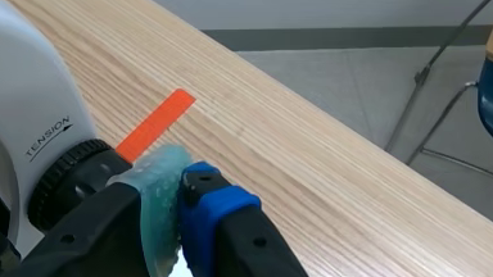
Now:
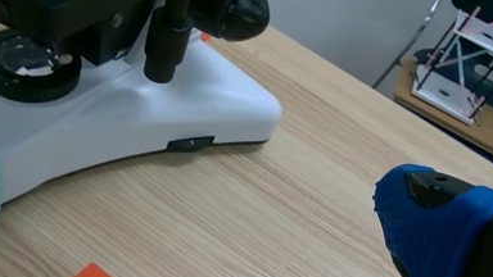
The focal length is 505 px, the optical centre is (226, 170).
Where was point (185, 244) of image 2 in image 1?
out of view
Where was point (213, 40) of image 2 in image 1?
[180, 122]
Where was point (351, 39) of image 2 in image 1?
out of view
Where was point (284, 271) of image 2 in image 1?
out of view
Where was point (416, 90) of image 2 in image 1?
out of view
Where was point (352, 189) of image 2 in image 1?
out of view
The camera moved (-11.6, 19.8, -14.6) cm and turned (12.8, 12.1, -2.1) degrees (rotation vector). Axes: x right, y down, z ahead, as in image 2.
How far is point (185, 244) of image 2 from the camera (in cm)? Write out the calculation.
In image 1: out of view, so can't triangulate
Depth ≈ 37.6 cm
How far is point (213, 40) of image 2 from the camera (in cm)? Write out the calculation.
In image 1: (180, 122)
Lens distortion: small
With the camera's turn undone = (180, 122) rotated by (-12.8, -12.1, 2.1) degrees = (68, 232)
Parallax in y = 232 − 40 = 192 px
Pixels from centre = 232 − 170 = 62 px
Depth = (focal length × move down − pixels from centre × move ahead) ÷ parallax = (505 × 19.8 − 62 × (-14.6)) ÷ 192 = (9999 − (-905.2)) ÷ 192 = 10904.2 ÷ 192 = 56.8 cm
